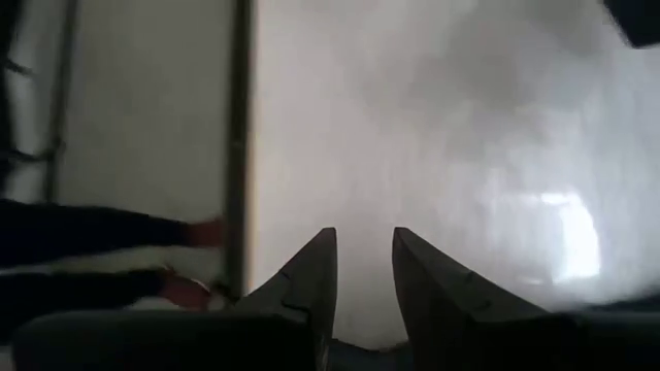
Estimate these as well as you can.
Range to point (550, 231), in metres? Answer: 0.172 metres
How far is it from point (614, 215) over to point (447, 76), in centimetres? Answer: 11.4 centimetres
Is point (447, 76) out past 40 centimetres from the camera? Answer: no
